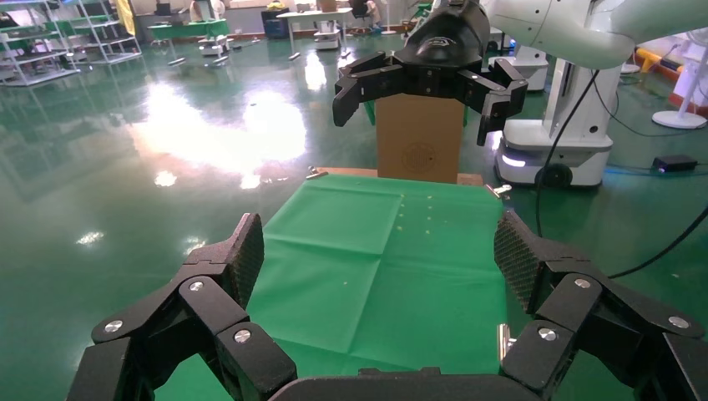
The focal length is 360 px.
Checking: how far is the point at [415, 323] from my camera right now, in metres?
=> The camera sees the point at [415, 323] at a depth of 0.688 metres.
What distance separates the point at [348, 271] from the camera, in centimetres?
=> The camera is separated from the point at [348, 271] by 80.4 centimetres.
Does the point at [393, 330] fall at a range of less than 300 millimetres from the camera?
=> No
